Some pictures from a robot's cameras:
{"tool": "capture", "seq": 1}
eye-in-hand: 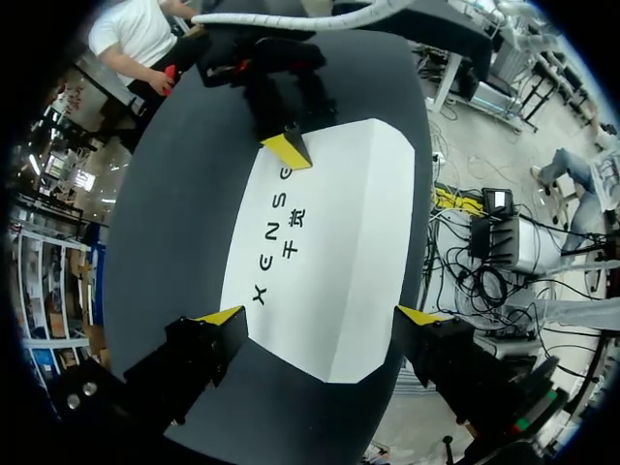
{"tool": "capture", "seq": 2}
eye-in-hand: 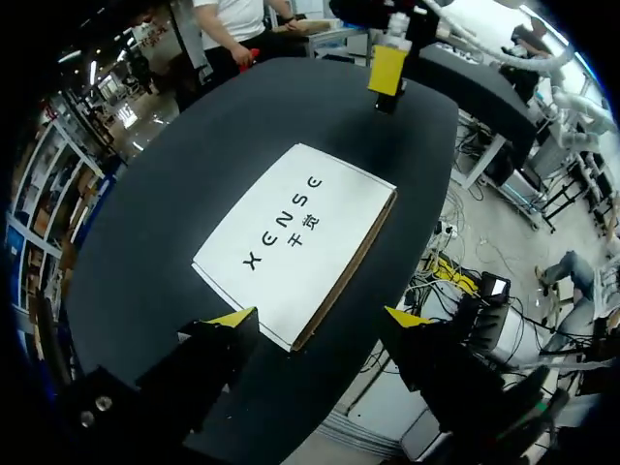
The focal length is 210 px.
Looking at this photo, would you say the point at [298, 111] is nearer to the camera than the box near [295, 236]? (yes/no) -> no
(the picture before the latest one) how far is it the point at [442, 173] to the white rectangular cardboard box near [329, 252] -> 44.7 inches
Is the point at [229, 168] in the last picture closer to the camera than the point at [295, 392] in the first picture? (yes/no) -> no
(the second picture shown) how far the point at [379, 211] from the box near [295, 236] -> 3.5 inches
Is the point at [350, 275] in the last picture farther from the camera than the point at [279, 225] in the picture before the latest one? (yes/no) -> yes
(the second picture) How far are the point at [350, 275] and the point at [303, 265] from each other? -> 2.2 inches
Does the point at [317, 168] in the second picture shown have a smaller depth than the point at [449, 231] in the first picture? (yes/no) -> yes
